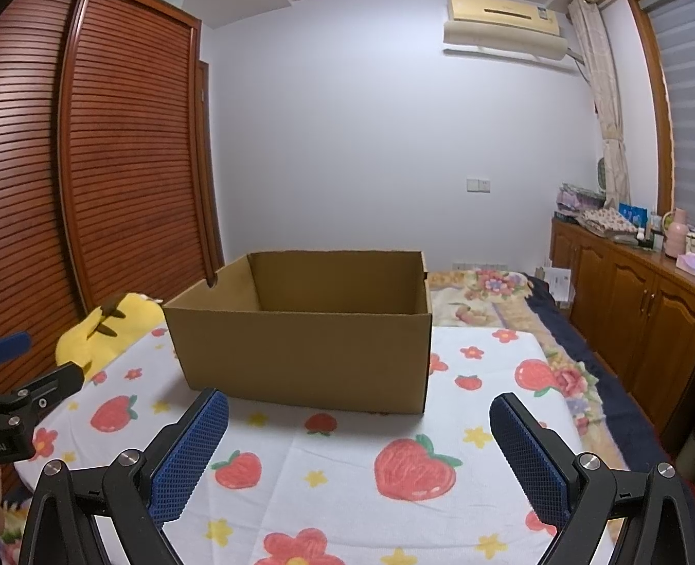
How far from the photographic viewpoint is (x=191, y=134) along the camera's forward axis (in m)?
1.177

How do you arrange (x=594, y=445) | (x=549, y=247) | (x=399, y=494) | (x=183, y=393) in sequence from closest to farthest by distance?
(x=399, y=494), (x=183, y=393), (x=594, y=445), (x=549, y=247)

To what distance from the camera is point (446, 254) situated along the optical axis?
7.218 feet

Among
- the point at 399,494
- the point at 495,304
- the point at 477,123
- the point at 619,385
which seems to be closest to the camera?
the point at 399,494

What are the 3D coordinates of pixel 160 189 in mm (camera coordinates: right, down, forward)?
(-724, -368, 1039)

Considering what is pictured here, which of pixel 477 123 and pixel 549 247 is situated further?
pixel 549 247

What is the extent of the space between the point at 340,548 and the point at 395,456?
0.358 feet

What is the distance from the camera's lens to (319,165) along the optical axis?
2118mm

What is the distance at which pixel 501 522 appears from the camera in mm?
177

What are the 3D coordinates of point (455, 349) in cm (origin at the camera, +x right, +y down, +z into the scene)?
(15.8, 9.6, 43.7)

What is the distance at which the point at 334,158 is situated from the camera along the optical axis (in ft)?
6.844

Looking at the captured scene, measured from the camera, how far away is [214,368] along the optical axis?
0.346 m

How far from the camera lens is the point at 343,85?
6.189 ft

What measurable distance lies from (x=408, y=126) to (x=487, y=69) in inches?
29.34

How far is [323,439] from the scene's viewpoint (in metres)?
0.294

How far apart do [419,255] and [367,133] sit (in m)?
1.794

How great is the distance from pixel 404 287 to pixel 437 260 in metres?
1.813

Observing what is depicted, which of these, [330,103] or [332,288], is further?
[330,103]

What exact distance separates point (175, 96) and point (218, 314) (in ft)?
4.075

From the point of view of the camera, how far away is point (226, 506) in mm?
212

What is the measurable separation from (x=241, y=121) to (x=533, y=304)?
7.351ft

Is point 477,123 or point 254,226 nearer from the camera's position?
point 477,123

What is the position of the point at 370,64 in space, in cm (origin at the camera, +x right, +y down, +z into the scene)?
(13.9, -150.9, 180.5)
